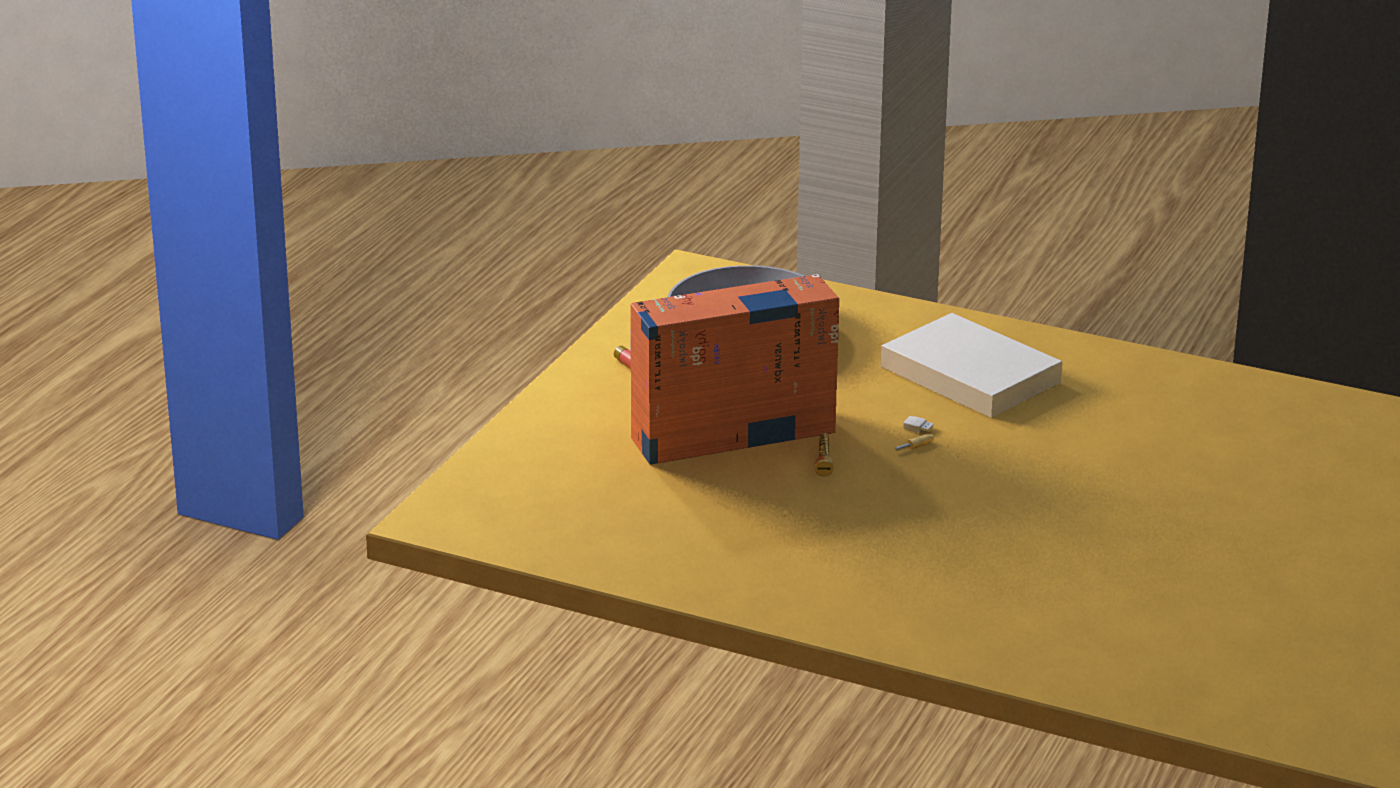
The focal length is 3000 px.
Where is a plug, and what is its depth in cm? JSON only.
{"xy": [917, 424], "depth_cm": 306.3}
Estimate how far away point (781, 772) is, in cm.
407.0
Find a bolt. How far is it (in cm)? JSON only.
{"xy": [823, 459], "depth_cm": 297.7}
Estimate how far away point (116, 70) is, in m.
5.666
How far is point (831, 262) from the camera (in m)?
4.503
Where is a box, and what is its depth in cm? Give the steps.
Location: (733, 368)
Opposite edges: (631, 385), (837, 353)
Apparent size = √((837 - 631)² + (385 - 353)²) = 208 px
Real size ≈ 21.1 cm
Depth = focal length · real size / apparent size = 3000 · 21.1 / 208 = 304.3 cm
